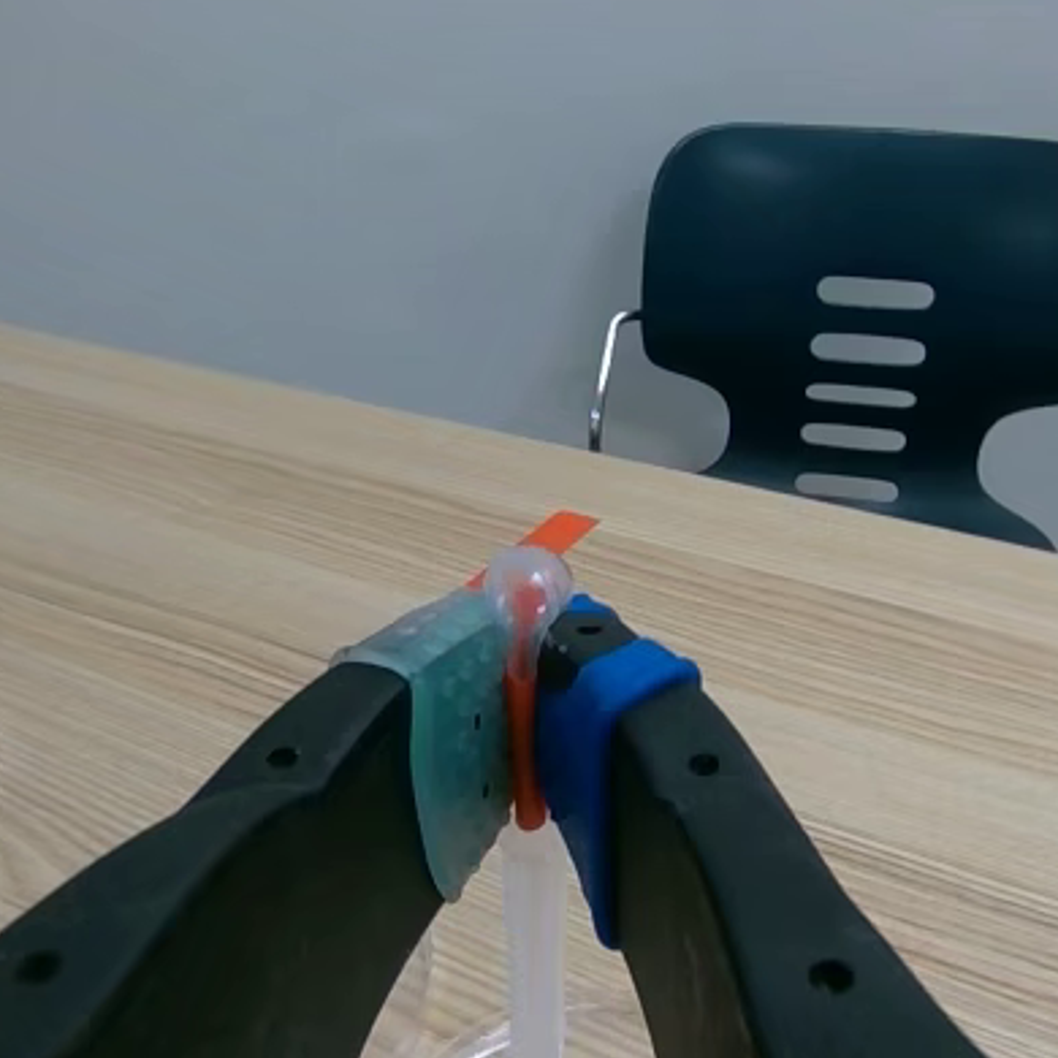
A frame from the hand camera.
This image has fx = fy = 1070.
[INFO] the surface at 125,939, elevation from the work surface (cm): 15
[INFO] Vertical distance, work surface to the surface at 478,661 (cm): 14
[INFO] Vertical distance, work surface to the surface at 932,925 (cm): 0
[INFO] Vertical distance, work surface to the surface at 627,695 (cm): 15
